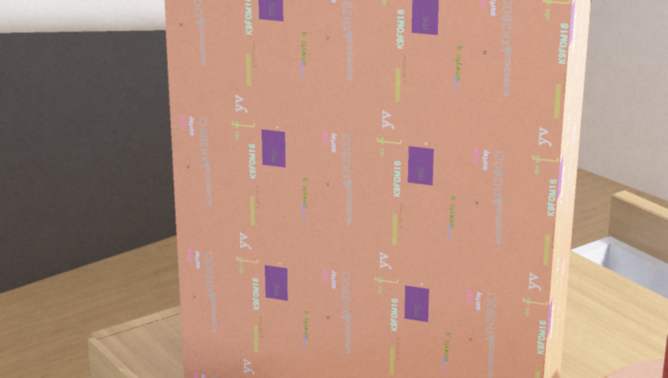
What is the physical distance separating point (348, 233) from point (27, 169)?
3.179 metres

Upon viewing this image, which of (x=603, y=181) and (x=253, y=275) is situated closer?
(x=253, y=275)

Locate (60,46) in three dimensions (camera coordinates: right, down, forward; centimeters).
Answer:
(-75.3, -39.1, 355.0)

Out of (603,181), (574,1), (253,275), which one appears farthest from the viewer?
(603,181)

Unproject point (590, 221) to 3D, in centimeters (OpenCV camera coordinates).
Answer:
(81.8, 10.4, 411.8)

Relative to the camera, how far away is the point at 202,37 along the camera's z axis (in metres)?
0.528

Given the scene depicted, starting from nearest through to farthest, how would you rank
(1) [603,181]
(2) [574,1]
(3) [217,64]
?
(2) [574,1], (3) [217,64], (1) [603,181]

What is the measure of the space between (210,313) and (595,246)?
1.103 feet

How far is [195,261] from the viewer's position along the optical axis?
22.48 inches

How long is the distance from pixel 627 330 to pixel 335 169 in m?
0.206

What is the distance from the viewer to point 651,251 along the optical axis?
0.816 m

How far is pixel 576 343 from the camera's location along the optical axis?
64.0cm

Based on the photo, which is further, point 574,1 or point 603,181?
point 603,181

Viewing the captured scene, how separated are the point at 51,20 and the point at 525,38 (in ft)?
2.371

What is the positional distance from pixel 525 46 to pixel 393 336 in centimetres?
14.3

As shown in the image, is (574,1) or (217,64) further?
(217,64)

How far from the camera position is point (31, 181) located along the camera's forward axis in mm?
3620

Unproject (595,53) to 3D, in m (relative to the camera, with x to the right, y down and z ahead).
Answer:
(0.881, -0.457, 4.341)

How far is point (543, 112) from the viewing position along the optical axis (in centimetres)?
49.6

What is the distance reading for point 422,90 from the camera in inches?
19.97

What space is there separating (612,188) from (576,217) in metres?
0.288

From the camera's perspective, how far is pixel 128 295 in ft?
11.998

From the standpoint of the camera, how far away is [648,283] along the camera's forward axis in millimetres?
814
